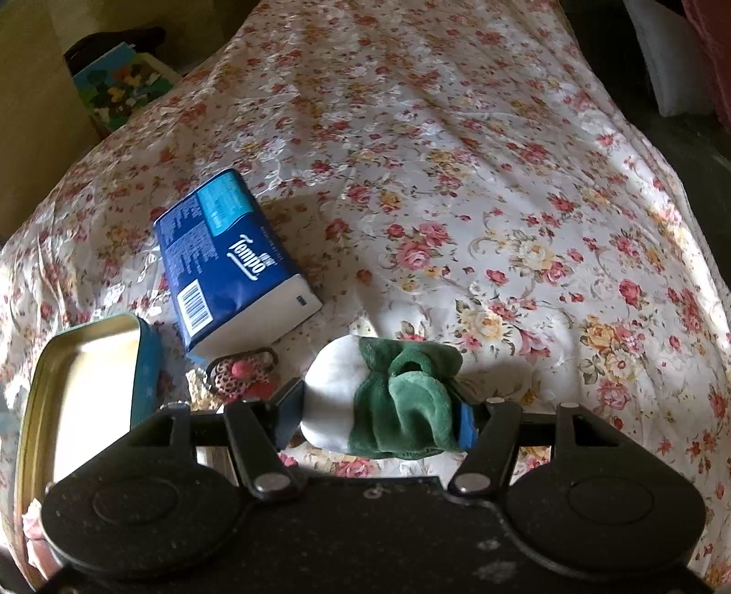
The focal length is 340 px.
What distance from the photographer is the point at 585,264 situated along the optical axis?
23.6 cm

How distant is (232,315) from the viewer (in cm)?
20.4

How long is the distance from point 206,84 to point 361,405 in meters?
0.594

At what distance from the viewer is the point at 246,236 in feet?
0.748

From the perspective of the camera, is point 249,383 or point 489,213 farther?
point 489,213

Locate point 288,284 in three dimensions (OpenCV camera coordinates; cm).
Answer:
(-5.5, -1.0, 21.4)

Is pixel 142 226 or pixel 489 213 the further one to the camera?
pixel 142 226

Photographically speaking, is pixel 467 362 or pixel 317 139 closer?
pixel 467 362

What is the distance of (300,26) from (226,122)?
0.965 feet

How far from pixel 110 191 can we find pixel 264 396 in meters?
0.356

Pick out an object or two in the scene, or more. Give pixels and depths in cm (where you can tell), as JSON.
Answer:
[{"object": "flowered cloth", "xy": [457, 183], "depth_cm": 31.0}, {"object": "colourful picture book", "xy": [119, 87], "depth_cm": 51.8}, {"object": "blue Tempo tissue pack", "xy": [229, 261], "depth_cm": 22.0}, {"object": "tin", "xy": [82, 393]}]

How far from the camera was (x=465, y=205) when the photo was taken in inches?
11.54

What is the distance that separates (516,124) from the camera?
1.205 feet

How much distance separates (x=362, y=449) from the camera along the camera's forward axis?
123 millimetres

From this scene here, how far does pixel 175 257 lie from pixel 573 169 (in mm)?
400

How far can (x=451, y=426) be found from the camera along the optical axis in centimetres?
10.8

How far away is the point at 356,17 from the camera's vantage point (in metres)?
0.514

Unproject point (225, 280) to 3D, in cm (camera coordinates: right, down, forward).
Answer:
(-10.0, -1.4, 21.3)
